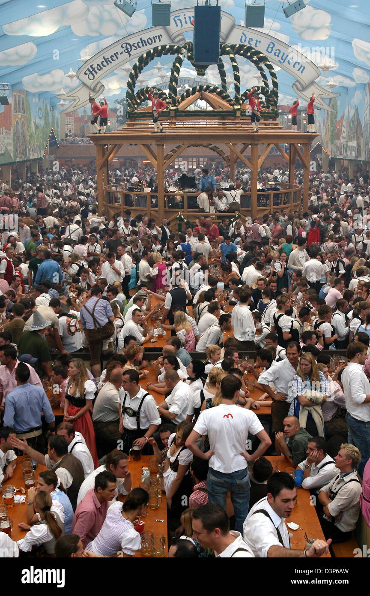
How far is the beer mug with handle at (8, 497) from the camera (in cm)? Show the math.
Edge pixels: (8, 484), (8, 506)
Real span ≈ 17.2 cm
Span in pixels = 506 - 484 = 22 px
Focal length ≈ 670 px
Distance from the camera = focal length * real span / span in pixels = 670 * 17.2 / 22 = 523.8 cm
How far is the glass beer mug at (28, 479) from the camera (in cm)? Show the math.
Edge pixels: (27, 472), (28, 489)
Real span ≈ 14.3 cm
Span in pixels = sqrt((28 - 27)^2 + (489 - 472)^2) = 17 px
Distance from the camera = focal length * real span / span in pixels = 670 * 14.3 / 17 = 563.6 cm
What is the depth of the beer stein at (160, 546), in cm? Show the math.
Edge pixels: (159, 536), (159, 557)
Real span ≈ 14.5 cm
Span in pixels = 557 - 536 = 21 px
Distance from the camera = focal length * real span / span in pixels = 670 * 14.5 / 21 = 462.6 cm
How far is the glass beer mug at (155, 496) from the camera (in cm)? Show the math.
Edge pixels: (155, 486), (153, 509)
Real span ≈ 17.9 cm
Span in pixels = sqrt((155 - 153)^2 + (509 - 486)^2) = 23 px
Distance from the camera = focal length * real span / span in pixels = 670 * 17.9 / 23 = 521.4 cm
